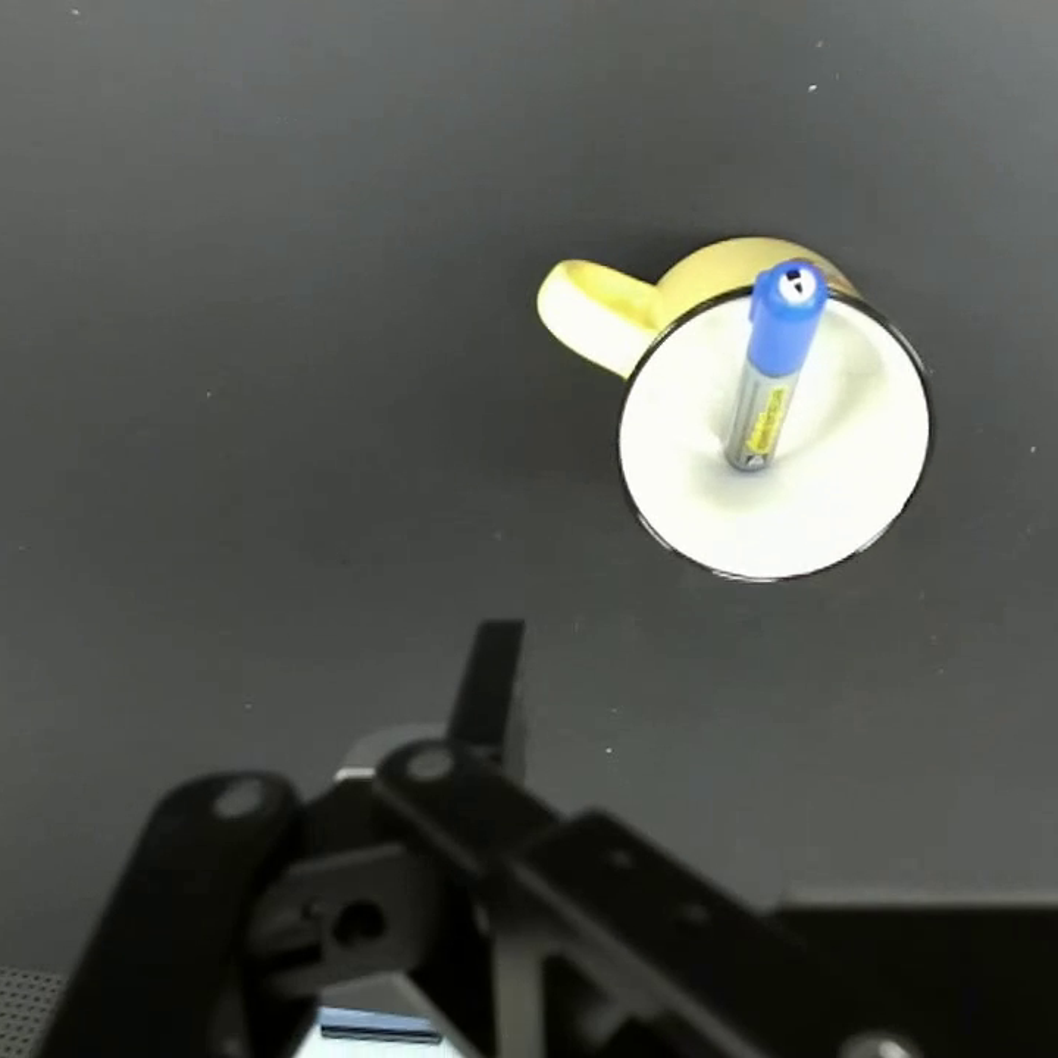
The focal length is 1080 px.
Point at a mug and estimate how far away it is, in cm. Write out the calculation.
Position in the image: (772, 523)
Edge pixels: (691, 255), (837, 563)
Size in pixels = sqrt((837 - 691)^2 + (563 - 255)^2) = 341 px
True size ≈ 11.5 cm
Depth = focal length * true size / size in pixels = 1080 * 11.5 / 341 = 36.4 cm
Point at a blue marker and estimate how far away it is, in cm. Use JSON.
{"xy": [791, 288], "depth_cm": 27.6}
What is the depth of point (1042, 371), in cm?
40.0
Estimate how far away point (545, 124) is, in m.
0.360
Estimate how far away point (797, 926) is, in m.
0.093
